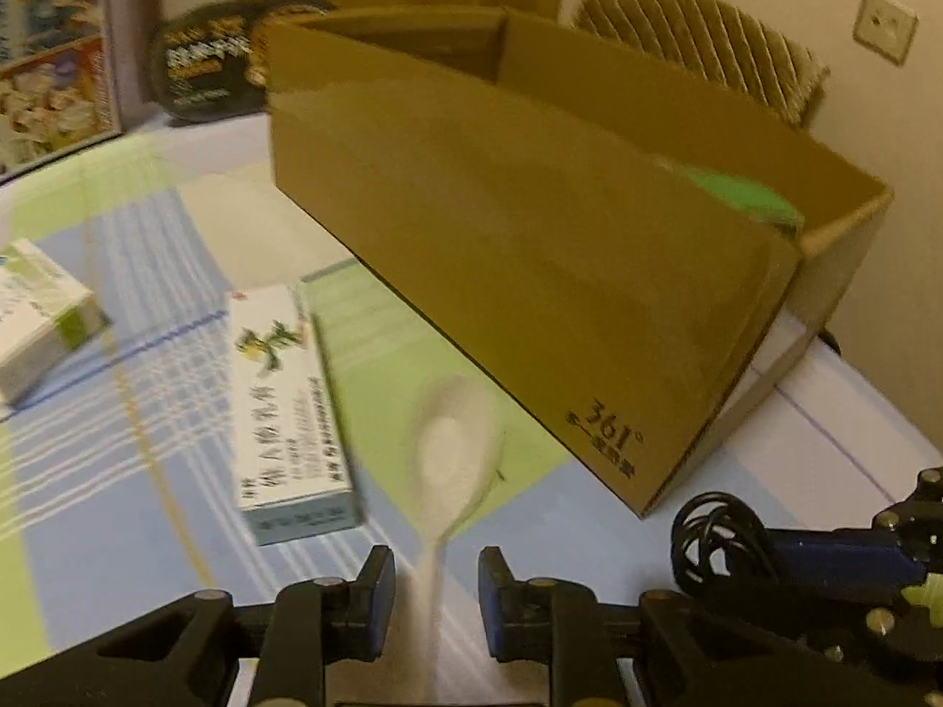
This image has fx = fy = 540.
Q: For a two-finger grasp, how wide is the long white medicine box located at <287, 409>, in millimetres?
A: 40 millimetres, roughly.
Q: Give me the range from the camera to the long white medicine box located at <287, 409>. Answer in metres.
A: It's roughly 0.197 metres from the lens.
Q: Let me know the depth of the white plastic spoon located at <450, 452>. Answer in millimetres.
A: Estimated at 225 millimetres.
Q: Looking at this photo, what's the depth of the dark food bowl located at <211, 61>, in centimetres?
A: The camera is 40.2 centimetres from the dark food bowl located at <211, 61>.
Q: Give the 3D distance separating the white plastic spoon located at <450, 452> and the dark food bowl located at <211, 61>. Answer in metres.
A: Best guess: 0.465 metres.
